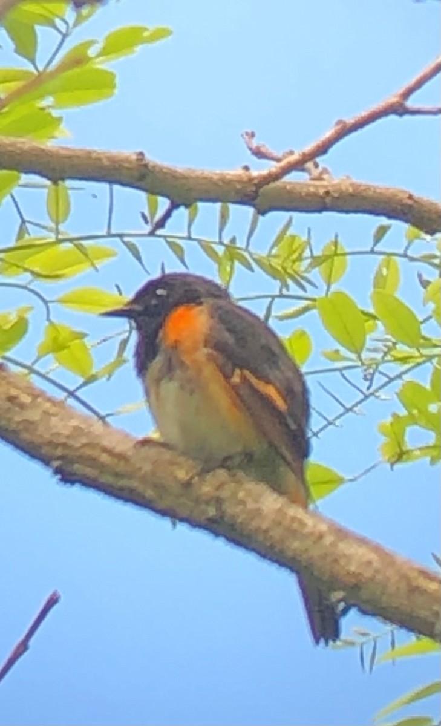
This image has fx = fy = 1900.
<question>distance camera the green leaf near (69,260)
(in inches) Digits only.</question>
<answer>22.6</answer>
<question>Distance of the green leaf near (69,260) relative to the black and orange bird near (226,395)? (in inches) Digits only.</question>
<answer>2.5</answer>
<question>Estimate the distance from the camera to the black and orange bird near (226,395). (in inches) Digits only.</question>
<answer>22.4</answer>
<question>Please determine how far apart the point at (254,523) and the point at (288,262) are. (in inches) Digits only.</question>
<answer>5.1</answer>
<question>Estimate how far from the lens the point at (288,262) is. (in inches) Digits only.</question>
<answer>23.5</answer>
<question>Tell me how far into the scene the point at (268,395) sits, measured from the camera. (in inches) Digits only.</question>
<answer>22.4</answer>
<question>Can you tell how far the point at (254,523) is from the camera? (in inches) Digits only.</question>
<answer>19.4</answer>
